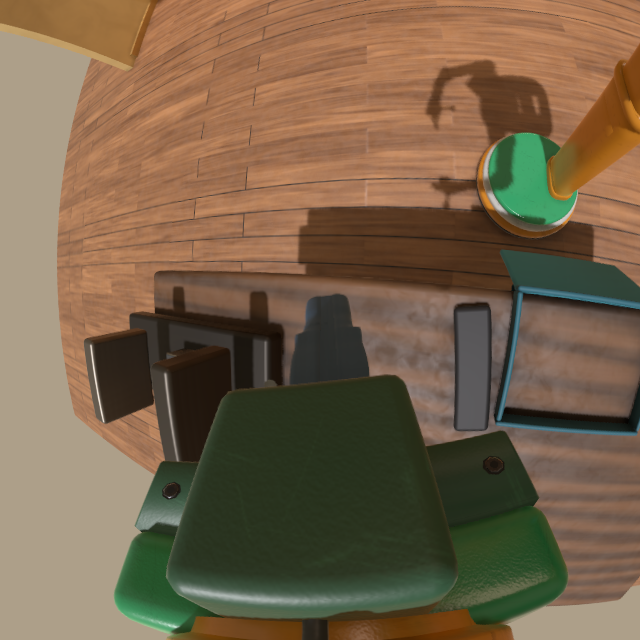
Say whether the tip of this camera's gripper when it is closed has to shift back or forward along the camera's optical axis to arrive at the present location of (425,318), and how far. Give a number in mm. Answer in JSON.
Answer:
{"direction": "forward", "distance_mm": 275}

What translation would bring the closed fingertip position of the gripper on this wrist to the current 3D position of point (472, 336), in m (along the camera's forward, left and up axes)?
(0.232, -0.206, -0.028)

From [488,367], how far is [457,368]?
4.6 cm

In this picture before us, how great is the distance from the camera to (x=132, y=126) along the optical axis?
1935 millimetres

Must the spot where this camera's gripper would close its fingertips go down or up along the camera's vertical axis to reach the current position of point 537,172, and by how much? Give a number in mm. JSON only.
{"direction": "up", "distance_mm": 512}

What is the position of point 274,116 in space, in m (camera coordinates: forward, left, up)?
(1.427, 0.242, 1.082)

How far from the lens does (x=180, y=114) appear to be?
1698mm

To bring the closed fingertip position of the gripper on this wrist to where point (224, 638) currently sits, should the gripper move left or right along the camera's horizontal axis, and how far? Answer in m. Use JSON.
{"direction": "left", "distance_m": 0.017}

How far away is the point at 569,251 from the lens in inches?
38.70

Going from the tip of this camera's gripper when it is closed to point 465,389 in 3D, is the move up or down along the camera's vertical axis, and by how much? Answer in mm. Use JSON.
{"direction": "down", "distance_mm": 105}

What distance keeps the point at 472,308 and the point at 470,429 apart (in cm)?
18.1

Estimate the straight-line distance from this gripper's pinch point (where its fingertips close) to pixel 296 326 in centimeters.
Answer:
36.8

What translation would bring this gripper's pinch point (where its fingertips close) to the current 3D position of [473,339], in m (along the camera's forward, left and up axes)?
(0.232, -0.207, -0.033)

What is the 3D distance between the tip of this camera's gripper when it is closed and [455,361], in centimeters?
31.9

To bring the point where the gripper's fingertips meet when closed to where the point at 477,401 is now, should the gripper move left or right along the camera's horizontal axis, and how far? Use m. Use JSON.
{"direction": "right", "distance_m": 0.223}

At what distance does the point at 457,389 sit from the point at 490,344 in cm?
8.1

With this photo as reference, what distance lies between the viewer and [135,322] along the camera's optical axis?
654mm

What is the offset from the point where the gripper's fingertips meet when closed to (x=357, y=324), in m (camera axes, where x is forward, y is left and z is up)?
(0.320, -0.054, -0.013)

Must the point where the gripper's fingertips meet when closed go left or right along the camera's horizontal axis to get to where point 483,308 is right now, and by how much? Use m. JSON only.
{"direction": "right", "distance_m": 0.218}

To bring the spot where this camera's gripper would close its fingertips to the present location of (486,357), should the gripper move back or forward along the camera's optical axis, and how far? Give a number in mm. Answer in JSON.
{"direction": "forward", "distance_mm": 227}
